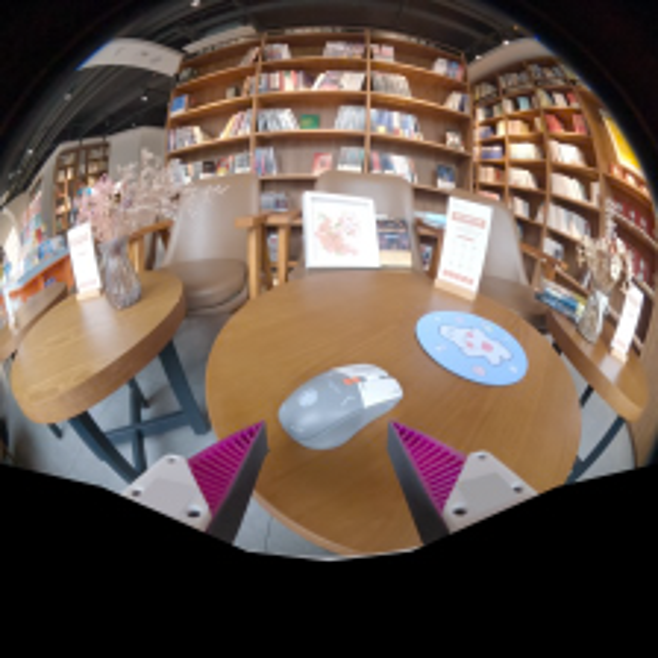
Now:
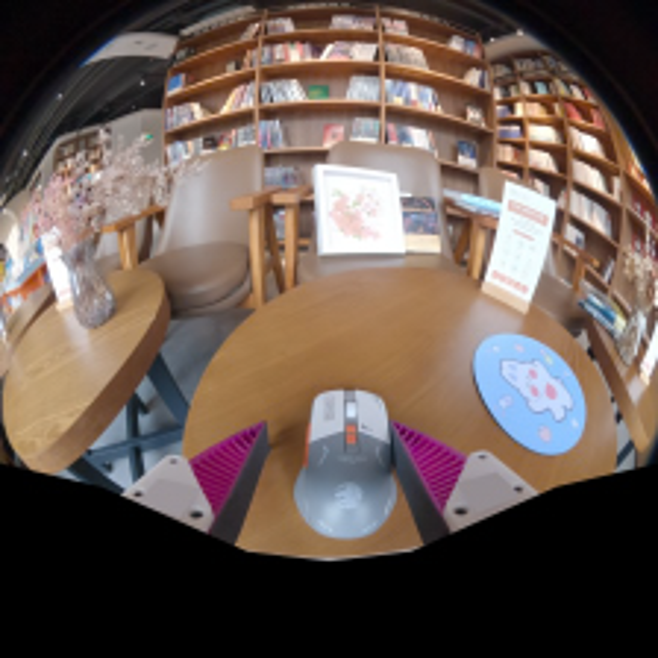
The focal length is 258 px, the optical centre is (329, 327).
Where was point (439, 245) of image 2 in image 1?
[410, 260]
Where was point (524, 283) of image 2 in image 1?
[469, 276]
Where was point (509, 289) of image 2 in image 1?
[458, 282]
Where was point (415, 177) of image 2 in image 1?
[391, 202]
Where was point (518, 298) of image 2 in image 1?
[465, 288]
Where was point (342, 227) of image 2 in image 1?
[325, 245]
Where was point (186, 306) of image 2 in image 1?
[194, 306]
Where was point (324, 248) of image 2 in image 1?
[311, 262]
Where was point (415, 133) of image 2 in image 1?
[396, 160]
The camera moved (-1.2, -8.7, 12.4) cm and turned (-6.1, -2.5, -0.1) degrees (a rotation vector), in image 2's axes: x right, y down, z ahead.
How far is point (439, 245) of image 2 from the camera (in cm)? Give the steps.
Match in image 1: (410, 260)
Lens distortion: too large to triangulate
Depth ≈ 81.3 cm
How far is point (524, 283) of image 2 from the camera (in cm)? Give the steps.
Match in image 1: (469, 276)
Lens distortion: too large to triangulate
Depth ≈ 35.7 cm
